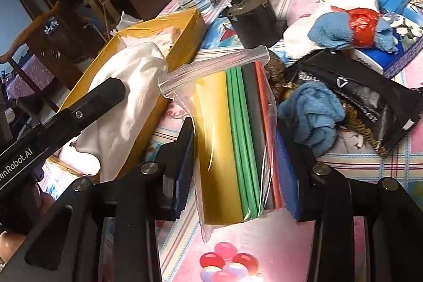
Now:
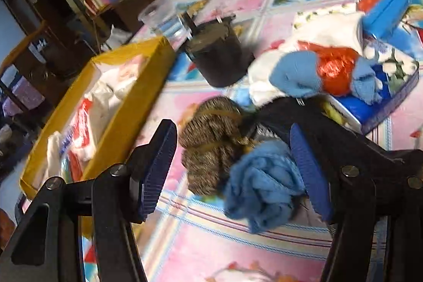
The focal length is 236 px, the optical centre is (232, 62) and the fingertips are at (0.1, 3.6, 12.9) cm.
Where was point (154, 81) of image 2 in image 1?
[189, 48]
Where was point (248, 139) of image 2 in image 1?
[291, 83]
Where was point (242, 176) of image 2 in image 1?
[296, 103]
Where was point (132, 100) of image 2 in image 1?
[169, 63]
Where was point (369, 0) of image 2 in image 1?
out of view
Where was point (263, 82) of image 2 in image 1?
[298, 42]
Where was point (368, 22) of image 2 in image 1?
[383, 1]
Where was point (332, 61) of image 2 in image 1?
[361, 17]
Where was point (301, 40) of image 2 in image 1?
[333, 6]
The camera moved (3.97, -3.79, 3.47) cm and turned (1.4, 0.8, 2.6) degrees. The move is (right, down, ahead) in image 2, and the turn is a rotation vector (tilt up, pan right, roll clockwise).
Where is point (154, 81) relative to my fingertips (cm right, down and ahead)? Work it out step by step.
In image 1: (189, 48)
Lens distortion: too large to triangulate
Depth by eye ~ 32.6 cm
Right of the camera ~ -11.2 cm
Down from the camera ~ 2.8 cm
From the fingertips = (right, down, depth) - fingertips = (-11.2, 2.8, 32.6) - (0.1, 3.6, 12.9) = (-11.3, -0.8, 19.7) cm
If I closed now, would that point be between the fingertips? no
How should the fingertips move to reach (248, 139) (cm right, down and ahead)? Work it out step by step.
In image 1: (291, 83)
Lens distortion: small
With the camera's turn undone = (291, 83) rotated by (-1.4, -0.8, -2.6) degrees = (289, 86)
Disparity in y = 86 - 139 = -53 px
Pixels from centre = 86 - 62 = 24 px
Depth = (focal length * move down - pixels from centre * move ahead) / disparity = (236 * (-3.79) - 24 * 3.47) / (-53) = (-894.44 - 83.28) / (-53) = -977.72 / (-53) = 18.4 cm
Right of the camera ~ 1.3 cm
Down from the camera ~ 6.3 cm
From the fingertips = (right, down, depth) - fingertips = (1.3, 6.3, 18.4) - (0.1, 3.6, 12.9) = (1.2, 2.7, 5.5) cm
If I closed now, would that point be between the fingertips? no
